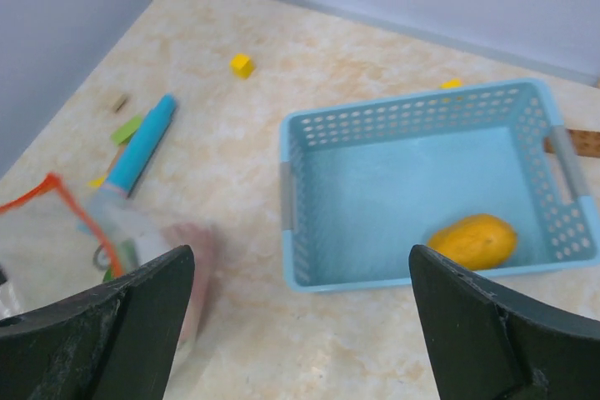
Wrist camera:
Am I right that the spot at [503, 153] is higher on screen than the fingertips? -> Yes.
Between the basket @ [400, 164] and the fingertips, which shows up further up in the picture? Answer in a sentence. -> The basket @ [400, 164] is further up in the picture.
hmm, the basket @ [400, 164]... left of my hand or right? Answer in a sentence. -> For the basket, it's right.
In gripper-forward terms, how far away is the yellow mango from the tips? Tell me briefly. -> Roughly 11.8cm ahead of the tips.
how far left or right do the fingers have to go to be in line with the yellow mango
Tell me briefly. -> Approximately 16.7cm to the right.
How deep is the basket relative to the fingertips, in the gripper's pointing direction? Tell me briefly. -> About 25.9cm, forward only.
